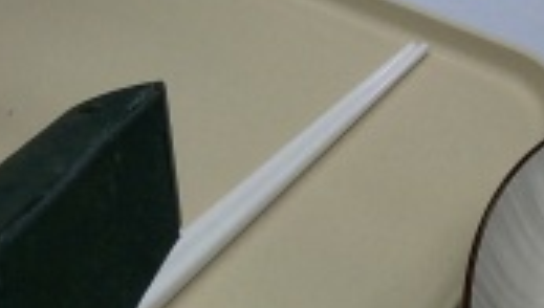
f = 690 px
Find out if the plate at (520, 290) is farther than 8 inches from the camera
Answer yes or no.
No

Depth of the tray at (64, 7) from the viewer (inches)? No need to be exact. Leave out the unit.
12

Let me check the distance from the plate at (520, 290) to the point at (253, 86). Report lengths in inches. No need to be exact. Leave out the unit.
5

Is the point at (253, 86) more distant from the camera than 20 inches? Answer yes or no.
No

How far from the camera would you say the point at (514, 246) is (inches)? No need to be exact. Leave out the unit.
6

